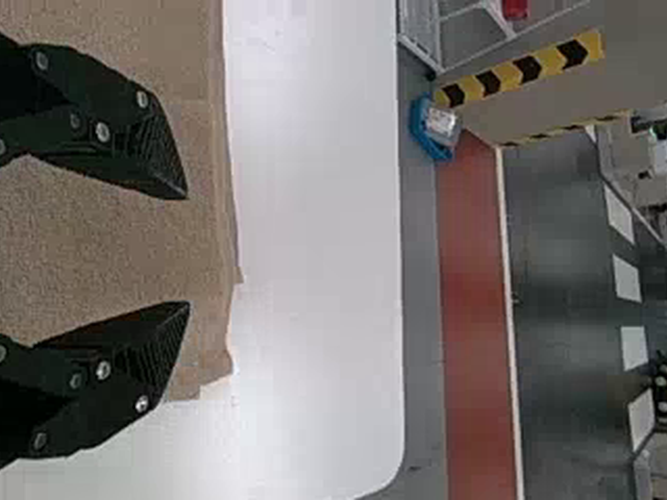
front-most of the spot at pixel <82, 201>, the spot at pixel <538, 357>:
The spot at pixel <82, 201>.
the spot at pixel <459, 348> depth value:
2.32 m.
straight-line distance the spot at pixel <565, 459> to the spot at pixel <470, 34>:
3.14 m.
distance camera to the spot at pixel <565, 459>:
3.41 m.
